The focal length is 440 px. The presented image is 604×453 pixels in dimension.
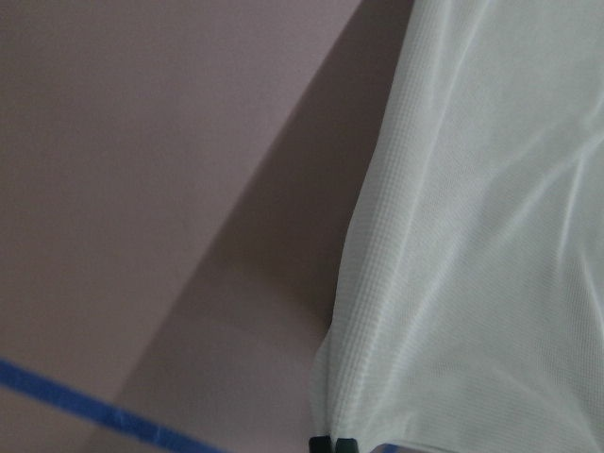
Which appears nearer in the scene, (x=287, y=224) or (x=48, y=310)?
(x=48, y=310)

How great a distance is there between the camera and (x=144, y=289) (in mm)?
193

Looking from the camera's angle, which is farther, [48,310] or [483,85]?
[483,85]

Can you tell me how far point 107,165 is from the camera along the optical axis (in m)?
0.18

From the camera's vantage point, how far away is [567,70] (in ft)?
0.98

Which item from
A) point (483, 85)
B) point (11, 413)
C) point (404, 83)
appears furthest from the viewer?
point (483, 85)

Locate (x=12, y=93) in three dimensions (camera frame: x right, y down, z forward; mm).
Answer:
(-110, -51, 166)

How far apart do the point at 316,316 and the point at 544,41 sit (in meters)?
0.23

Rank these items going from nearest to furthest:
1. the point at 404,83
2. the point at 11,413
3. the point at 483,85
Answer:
the point at 11,413, the point at 404,83, the point at 483,85

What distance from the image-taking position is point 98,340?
7.35 inches

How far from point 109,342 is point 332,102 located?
15.6 centimetres

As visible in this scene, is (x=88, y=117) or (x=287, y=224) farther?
(x=287, y=224)

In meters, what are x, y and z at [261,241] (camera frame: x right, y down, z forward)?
(-0.020, 0.006, 0.216)

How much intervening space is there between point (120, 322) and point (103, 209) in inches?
1.93

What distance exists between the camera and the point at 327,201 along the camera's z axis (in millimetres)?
230

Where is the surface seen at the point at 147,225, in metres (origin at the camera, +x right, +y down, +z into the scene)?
(-0.068, -0.002, 0.192)

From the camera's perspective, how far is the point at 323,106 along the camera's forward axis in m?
0.23

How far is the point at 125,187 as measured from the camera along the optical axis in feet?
0.61

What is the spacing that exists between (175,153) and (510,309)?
0.751 ft

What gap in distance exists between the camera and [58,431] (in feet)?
0.60

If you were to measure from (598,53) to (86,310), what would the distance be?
1.173 ft

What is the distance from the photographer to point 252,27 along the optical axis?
20.6 centimetres

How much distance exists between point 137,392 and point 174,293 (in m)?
0.05
